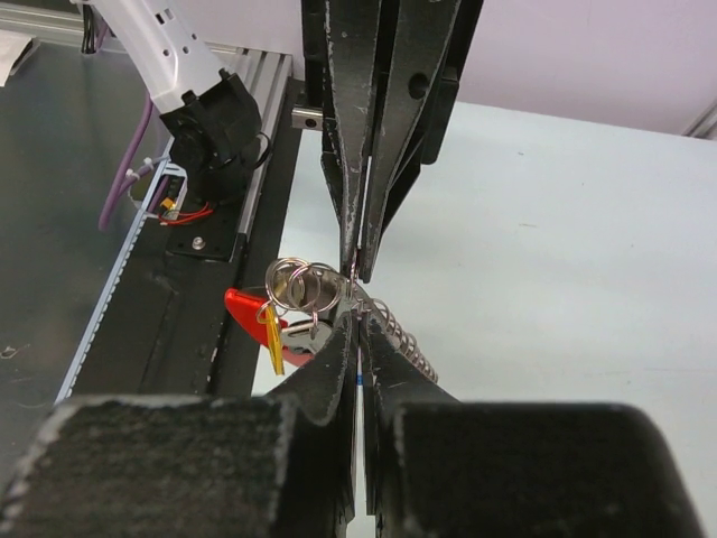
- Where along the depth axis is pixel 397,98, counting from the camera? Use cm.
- 17.1 centimetres
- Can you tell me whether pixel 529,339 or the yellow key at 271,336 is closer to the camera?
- the yellow key at 271,336
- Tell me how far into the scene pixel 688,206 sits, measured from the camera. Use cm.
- 63.8 centimetres
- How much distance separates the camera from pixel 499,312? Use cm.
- 49.9 centimetres
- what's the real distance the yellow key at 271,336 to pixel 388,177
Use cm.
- 9.6 centimetres
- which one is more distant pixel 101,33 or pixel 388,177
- pixel 101,33
